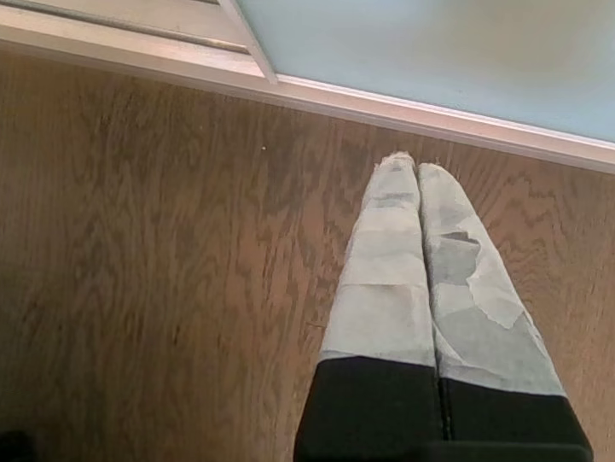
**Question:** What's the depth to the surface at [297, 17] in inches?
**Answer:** Approx. 13.1in

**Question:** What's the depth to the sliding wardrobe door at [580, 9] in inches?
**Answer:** Approx. 9.8in

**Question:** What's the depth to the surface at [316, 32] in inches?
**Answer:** Approx. 14.0in

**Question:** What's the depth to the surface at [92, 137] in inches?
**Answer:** Approx. 22.8in

